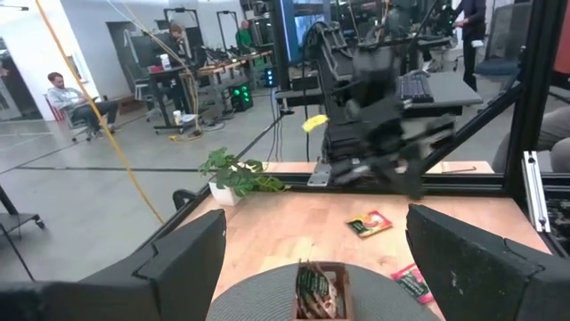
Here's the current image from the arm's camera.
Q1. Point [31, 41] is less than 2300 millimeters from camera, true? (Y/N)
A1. N

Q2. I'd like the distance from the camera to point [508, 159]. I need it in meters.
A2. Approx. 0.58 meters

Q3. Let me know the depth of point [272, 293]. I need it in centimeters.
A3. Approx. 46 centimeters

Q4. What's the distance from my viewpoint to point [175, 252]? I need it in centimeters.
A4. Approx. 7 centimeters

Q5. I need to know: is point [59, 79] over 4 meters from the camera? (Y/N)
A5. Y

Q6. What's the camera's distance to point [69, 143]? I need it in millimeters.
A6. Approx. 5089 millimeters

